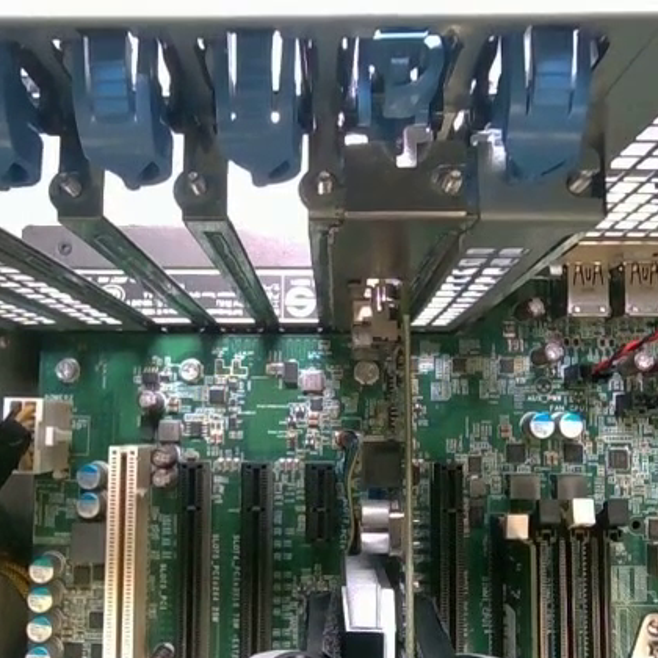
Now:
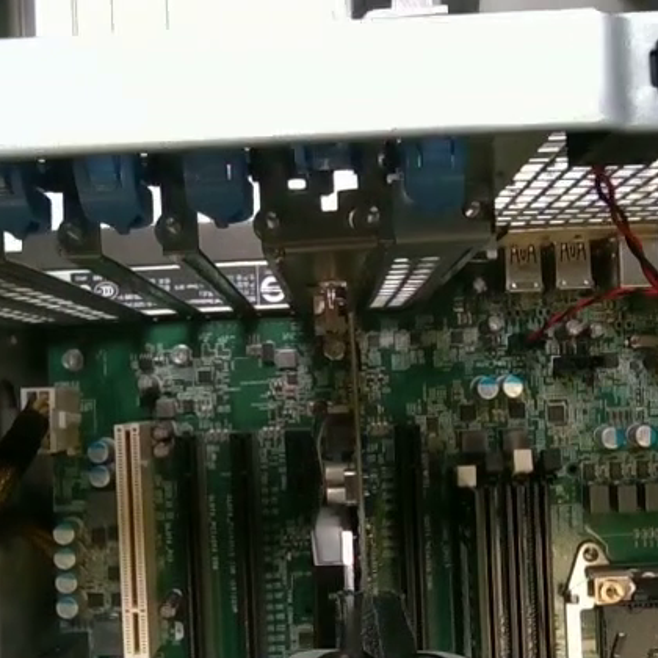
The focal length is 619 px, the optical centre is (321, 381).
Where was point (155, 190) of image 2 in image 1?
[178, 137]
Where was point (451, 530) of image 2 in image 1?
[494, 589]
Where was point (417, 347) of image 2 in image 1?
[460, 374]
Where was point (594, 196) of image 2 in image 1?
out of view
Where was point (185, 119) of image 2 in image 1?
out of view
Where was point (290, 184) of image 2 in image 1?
[348, 140]
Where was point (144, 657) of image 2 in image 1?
out of view
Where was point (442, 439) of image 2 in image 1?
[485, 482]
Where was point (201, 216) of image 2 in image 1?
[234, 170]
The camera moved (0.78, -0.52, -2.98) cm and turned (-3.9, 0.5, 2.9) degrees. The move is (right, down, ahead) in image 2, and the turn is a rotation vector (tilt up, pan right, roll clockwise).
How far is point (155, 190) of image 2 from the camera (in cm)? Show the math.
Same point in image 1: (178, 137)
Lens distortion: small
Without the rotation = (178, 137) rotated by (3.9, -0.5, -2.9) degrees = (154, 94)
Shift in y = 94 − 190 = -96 px
Pixels from centre = 94 − 381 = -287 px
Depth = (focal length × move down − pixels from centre × move ahead) ÷ shift = (619 × (-0.52) − (-287) × (-2.98)) ÷ (-96) = (-321.88 − 855.26) ÷ (-96) = -1177.14 ÷ (-96) = 12.3 cm
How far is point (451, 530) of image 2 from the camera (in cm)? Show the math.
Same point in image 1: (494, 589)
Lens distortion: small
Without the rotation = (494, 589) rotated by (3.9, -0.5, -2.9) degrees = (494, 534)
Shift in x = 494 − 451 = 43 px
Pixels from centre = 494 − 321 = 173 px
Depth = (focal length × move right − pixels from centre × move ahead) ÷ shift = (619 × 0.78 − 173 × (-2.98)) ÷ 43 = (482.82 − (-515.54)) ÷ 43 = 998.36 ÷ 43 = 23.2 cm
